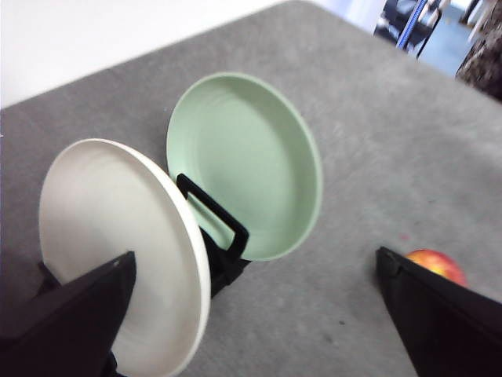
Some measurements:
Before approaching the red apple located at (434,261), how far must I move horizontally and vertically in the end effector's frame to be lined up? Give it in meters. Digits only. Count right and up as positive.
+0.192, -0.136

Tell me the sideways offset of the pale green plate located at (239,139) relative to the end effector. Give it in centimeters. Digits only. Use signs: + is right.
-1.8

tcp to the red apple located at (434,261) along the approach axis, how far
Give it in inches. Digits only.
8.6

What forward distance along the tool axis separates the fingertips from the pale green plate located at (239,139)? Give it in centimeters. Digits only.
26.0

